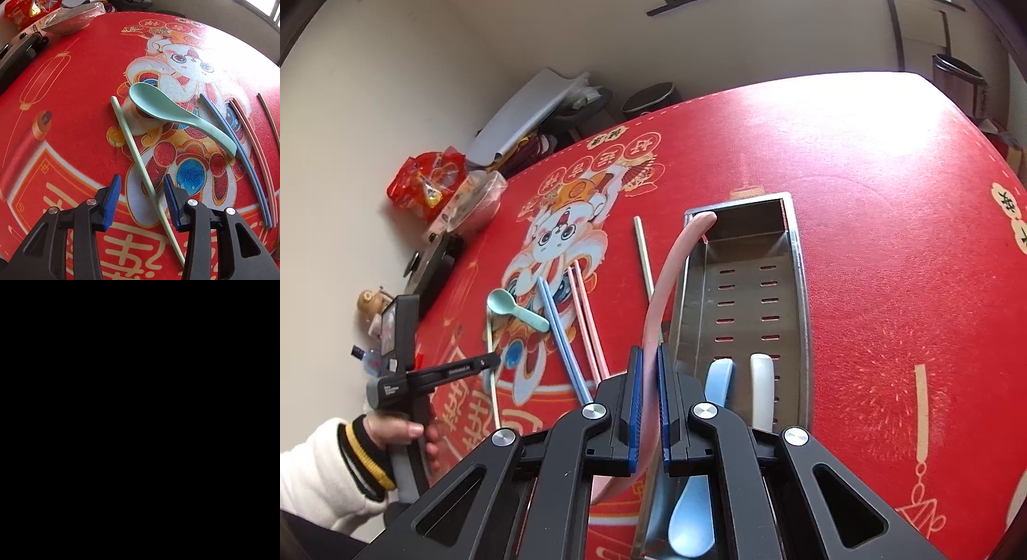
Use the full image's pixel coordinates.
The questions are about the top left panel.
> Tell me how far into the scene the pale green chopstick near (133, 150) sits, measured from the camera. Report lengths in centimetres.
13.4
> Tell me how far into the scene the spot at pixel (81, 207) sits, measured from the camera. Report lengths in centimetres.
7.0
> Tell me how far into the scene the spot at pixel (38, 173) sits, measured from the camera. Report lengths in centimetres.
12.7
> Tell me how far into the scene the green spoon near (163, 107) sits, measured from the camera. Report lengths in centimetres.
14.0
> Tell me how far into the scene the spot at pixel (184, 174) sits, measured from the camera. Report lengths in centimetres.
12.9
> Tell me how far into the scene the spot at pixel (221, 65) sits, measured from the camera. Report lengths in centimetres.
19.5
